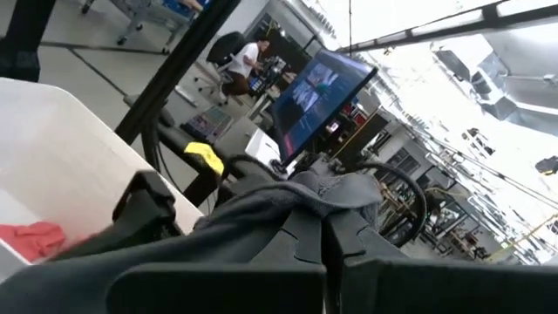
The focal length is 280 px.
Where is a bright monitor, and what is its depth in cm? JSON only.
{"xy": [318, 92], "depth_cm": 107.5}
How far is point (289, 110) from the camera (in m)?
1.235
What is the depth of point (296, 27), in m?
4.518
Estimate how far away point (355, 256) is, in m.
0.061
